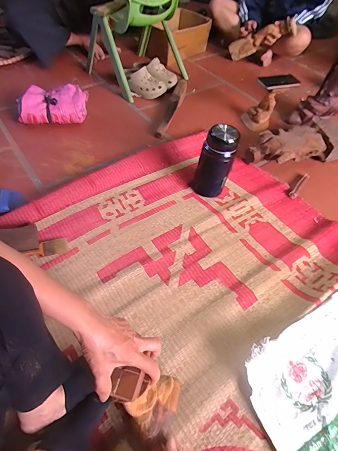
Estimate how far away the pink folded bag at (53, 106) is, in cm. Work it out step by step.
Edge pixels: (17, 103), (86, 103)
Real span ≈ 25.8 cm
Span in pixels = 86 − 17 = 69 px
Focal length ≈ 280 px
Distance = focal length × real span / span in pixels = 280 × 25.8 / 69 = 104.7 cm
